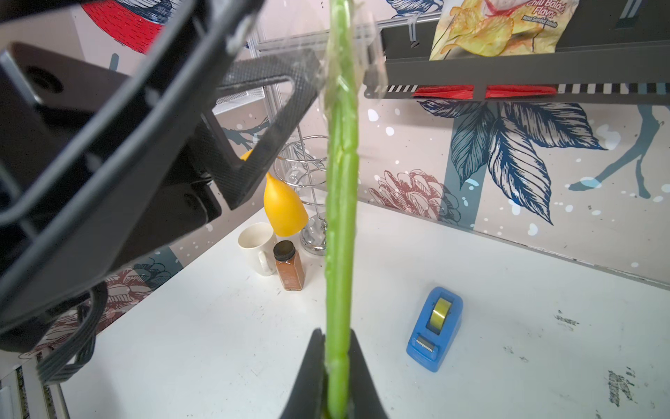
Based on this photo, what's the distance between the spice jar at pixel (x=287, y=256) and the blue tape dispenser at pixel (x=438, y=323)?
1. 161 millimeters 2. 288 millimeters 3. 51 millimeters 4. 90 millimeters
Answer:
2
